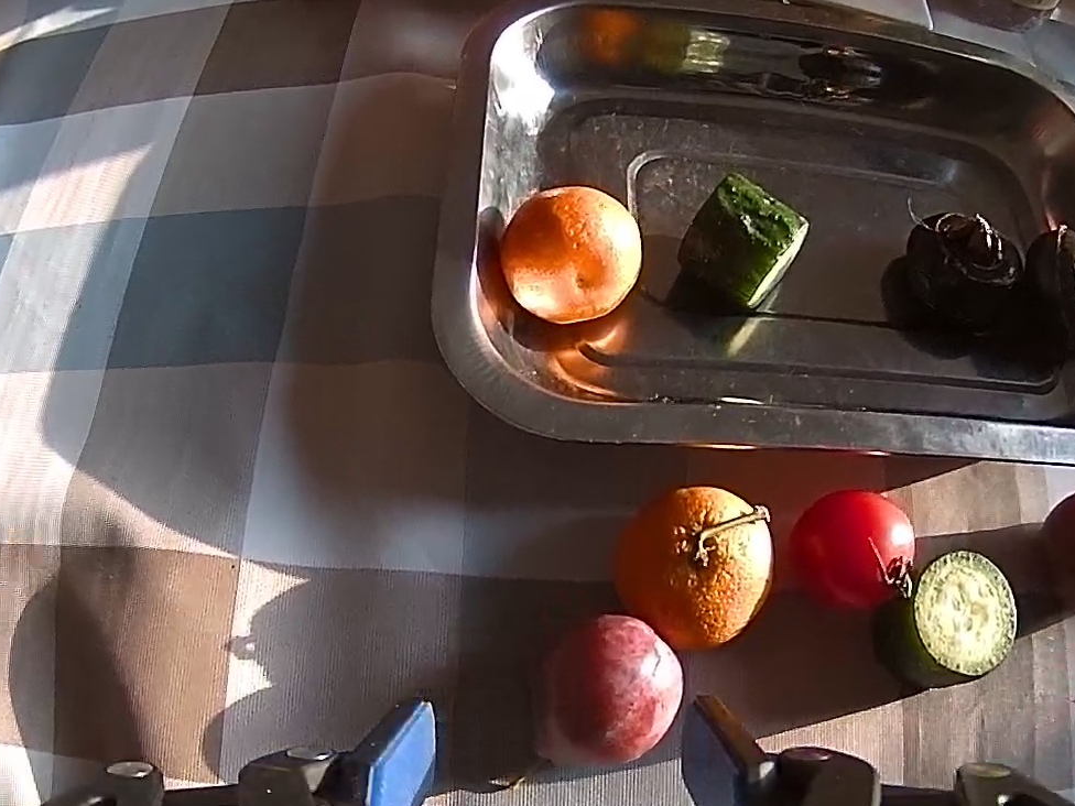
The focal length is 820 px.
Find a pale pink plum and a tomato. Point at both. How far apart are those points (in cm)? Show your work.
Pale pink plum: pixel (610, 687), depth: about 18.7 cm
Tomato: pixel (851, 547), depth: about 20.6 cm
Gap across the image: about 7.2 cm
Depth gap = 20.6 - 18.7 = 1.9 cm
Straight-line distance = sqrt(gap across the image^2 + depth gap^2) = sqrt(7.2^2 + 1.9^2) = 7.4 cm
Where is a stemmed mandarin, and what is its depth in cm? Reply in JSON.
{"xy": [691, 565], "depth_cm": 19.9}
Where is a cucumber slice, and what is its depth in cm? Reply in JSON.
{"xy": [951, 616], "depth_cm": 20.1}
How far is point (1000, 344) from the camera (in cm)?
25.7
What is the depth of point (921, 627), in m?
0.200
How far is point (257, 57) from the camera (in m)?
0.284
